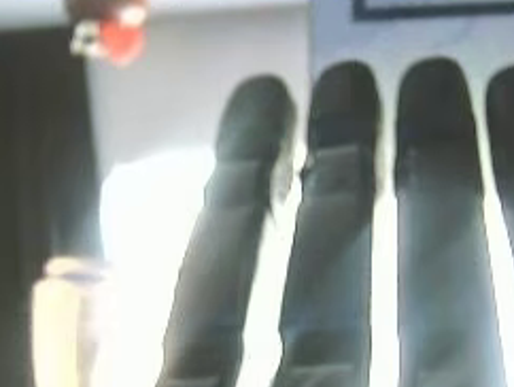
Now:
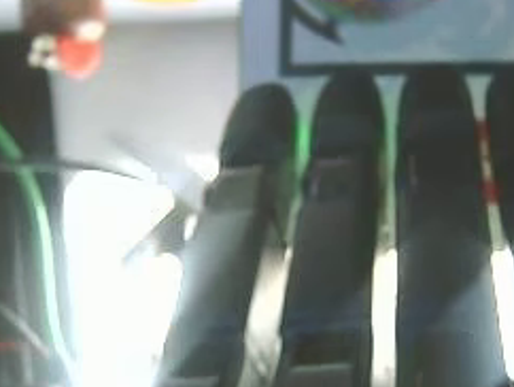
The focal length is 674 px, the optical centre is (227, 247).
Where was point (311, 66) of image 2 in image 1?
[385, 10]
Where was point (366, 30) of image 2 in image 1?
out of view
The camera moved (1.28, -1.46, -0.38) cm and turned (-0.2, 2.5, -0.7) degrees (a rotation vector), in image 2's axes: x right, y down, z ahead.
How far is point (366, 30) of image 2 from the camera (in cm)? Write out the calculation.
In image 1: out of view, so can't triangulate
Depth ≈ 18.2 cm
